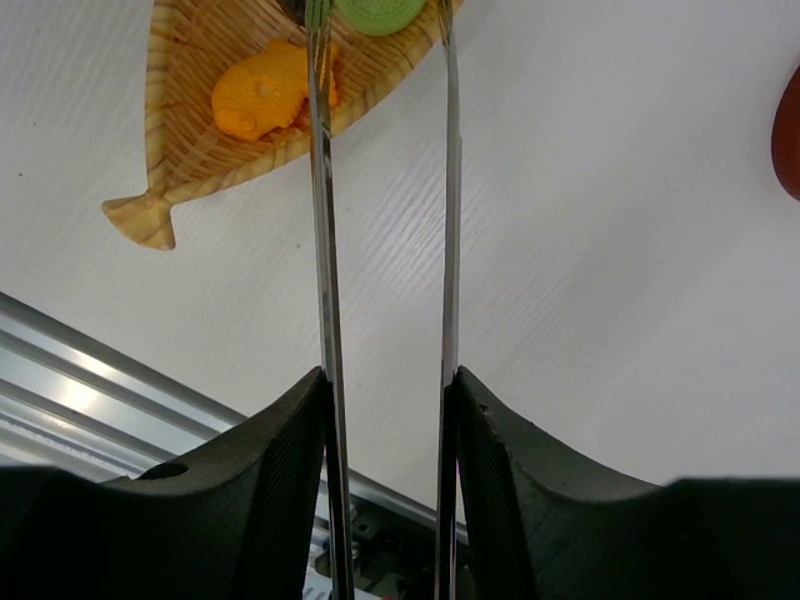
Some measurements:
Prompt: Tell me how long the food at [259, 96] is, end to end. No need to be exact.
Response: About 5 centimeters, I think.

